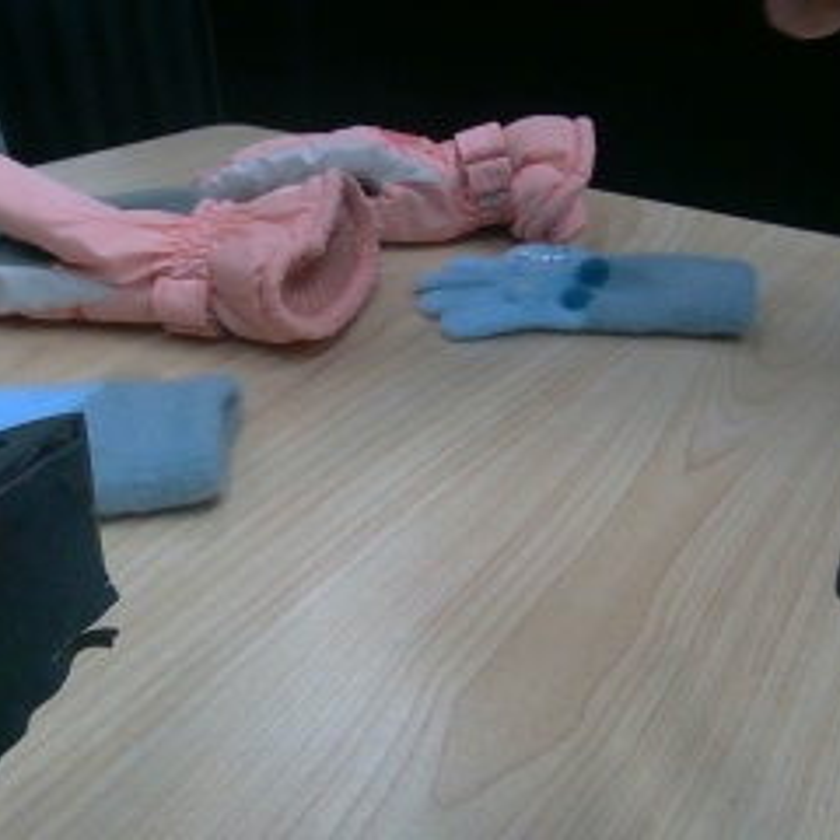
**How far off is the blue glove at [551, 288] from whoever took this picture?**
30.1 cm

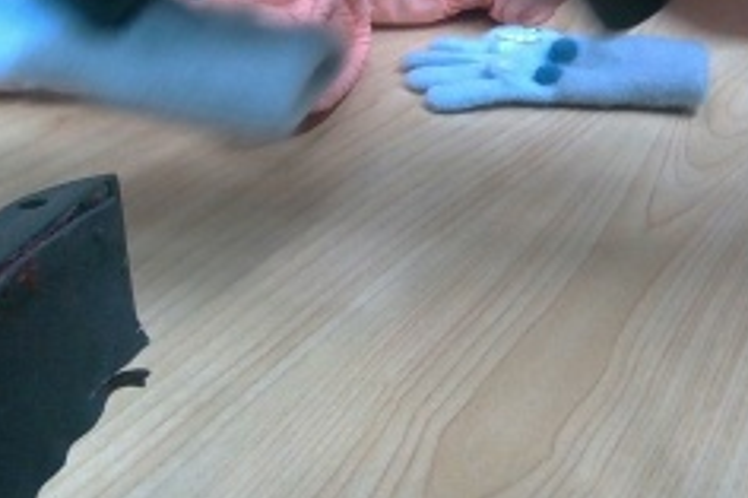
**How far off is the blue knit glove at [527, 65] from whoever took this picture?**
30.5 cm

